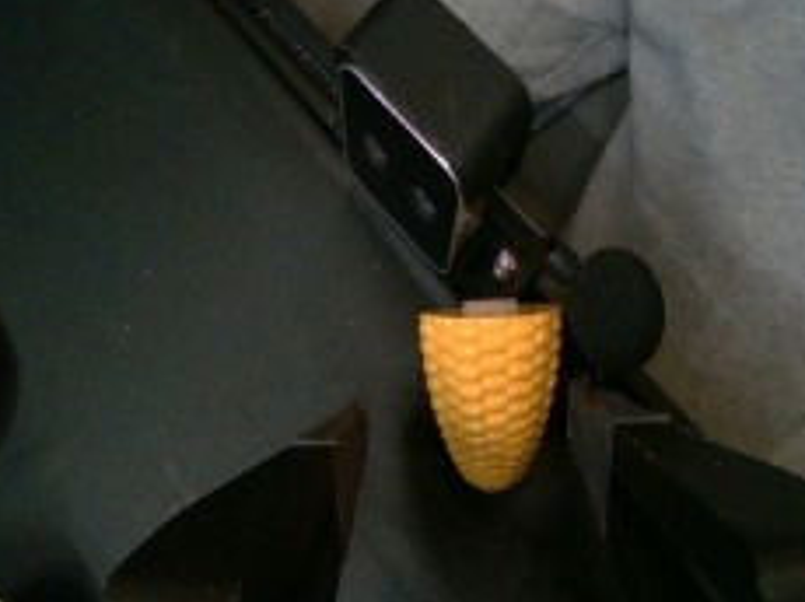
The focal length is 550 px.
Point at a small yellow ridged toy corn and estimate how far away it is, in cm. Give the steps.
Position in the image: (491, 397)
Opposite edges: (432, 395), (554, 395)
Span in pixels = 554 - 432 = 122 px
True span ≈ 3.2 cm
Depth = focal length · true span / span in pixels = 550 · 3.2 / 122 = 14.4 cm
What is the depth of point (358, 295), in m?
0.178
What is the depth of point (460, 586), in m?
0.166
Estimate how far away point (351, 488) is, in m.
0.135
